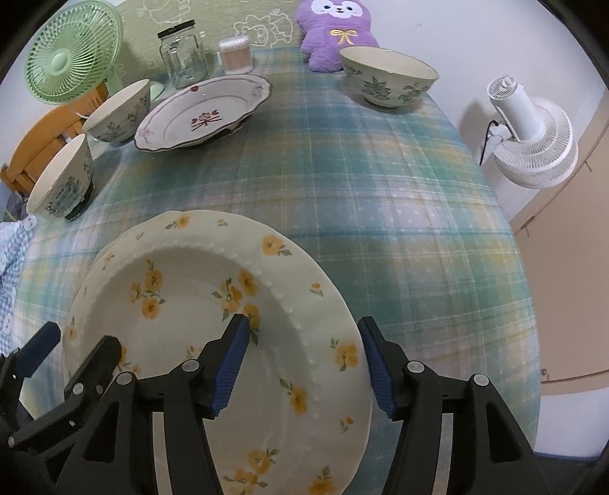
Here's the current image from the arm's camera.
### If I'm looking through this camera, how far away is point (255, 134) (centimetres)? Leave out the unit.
22.4

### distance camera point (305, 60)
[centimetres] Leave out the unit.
33.3

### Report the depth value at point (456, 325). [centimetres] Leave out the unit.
13.8

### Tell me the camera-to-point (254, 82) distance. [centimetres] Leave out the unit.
23.4

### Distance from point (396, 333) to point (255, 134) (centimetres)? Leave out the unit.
23.1

